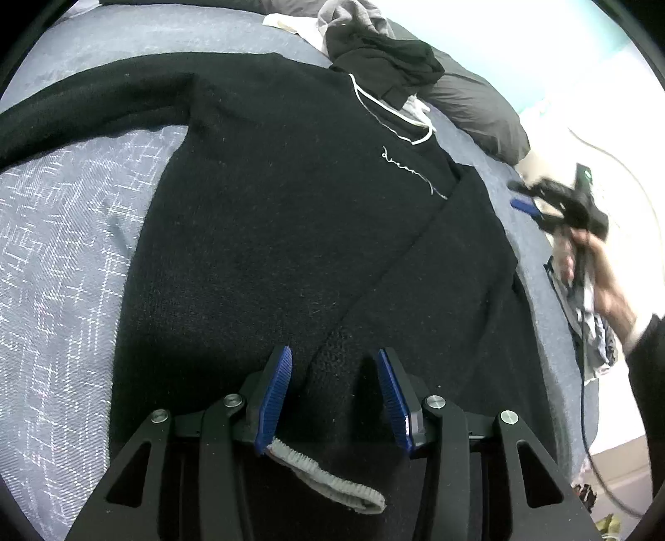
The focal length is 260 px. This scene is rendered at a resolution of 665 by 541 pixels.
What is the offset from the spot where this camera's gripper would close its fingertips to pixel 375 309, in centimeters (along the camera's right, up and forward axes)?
(2.4, 2.0, 1.6)

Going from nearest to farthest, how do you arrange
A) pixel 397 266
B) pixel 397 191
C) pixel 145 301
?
pixel 145 301
pixel 397 266
pixel 397 191

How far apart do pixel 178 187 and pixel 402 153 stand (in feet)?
0.851

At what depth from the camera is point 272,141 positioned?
0.153m

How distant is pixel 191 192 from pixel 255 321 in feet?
0.245

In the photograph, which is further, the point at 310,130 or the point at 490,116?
the point at 490,116

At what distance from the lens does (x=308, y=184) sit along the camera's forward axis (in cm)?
15.8

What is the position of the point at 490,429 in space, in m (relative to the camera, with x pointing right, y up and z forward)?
(0.052, -0.048, 0.063)

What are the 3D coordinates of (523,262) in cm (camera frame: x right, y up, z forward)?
(42.6, 4.9, 45.5)

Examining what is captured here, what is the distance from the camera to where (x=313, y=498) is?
0.087 m

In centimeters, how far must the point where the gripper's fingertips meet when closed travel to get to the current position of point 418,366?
5.6

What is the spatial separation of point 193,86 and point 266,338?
0.551 feet

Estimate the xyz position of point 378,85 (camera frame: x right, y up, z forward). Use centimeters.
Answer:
(9.0, 39.5, 39.0)

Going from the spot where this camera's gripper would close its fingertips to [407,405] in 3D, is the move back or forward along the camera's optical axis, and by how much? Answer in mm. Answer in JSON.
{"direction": "back", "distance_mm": 56}

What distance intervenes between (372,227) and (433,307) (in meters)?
0.072

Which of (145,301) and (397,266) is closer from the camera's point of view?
(145,301)

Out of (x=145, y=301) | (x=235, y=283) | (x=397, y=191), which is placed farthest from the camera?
(x=397, y=191)

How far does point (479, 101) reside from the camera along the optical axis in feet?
2.233

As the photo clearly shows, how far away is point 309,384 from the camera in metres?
0.112

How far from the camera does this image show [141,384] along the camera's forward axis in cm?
7.3

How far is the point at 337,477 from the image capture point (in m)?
0.095

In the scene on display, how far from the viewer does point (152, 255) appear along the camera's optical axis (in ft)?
0.299

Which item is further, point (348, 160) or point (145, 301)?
point (348, 160)

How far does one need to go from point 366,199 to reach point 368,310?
9.2 cm

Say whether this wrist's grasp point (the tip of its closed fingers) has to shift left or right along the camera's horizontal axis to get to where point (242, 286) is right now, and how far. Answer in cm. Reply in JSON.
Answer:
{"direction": "left", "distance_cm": 4.2}

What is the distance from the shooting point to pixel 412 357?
0.145 metres

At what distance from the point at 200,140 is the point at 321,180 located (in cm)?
8.7
